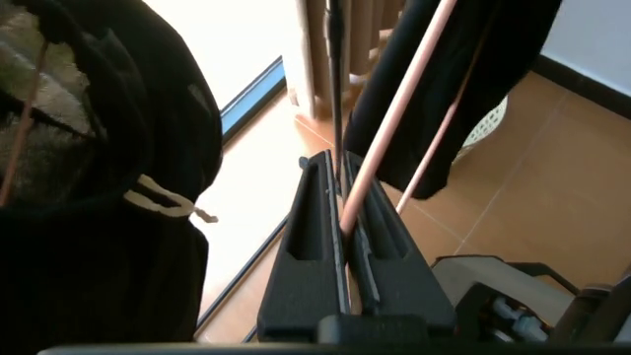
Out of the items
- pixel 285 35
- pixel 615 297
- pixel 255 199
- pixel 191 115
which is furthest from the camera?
pixel 255 199

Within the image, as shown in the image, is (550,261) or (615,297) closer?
(615,297)

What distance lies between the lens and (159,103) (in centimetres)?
42.8

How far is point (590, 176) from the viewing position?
3.963ft

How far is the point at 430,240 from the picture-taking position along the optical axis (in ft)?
3.866

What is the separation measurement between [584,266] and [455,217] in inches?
17.81

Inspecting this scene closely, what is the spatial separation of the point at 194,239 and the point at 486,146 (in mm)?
1195

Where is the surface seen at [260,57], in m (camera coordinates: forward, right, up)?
(1.383, -0.212, 0.510)

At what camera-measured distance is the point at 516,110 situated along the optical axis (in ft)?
4.338

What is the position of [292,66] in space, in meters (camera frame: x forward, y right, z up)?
(1.142, -0.064, 0.390)

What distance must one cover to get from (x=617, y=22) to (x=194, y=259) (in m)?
1.489

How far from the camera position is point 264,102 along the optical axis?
1.406 meters

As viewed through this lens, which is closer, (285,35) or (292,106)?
(285,35)

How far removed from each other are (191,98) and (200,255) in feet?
0.808

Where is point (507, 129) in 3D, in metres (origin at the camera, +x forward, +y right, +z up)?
(1.297, 0.795, 0.192)

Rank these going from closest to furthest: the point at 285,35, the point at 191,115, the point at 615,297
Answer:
the point at 615,297
the point at 191,115
the point at 285,35

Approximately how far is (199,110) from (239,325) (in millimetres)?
888

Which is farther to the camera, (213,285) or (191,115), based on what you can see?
(213,285)

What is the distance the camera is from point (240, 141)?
4.538ft

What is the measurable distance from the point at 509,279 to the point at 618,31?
96.1cm

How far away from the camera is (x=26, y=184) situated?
0.887 ft

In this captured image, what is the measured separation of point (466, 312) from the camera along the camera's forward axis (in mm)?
854

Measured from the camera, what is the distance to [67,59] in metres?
0.297
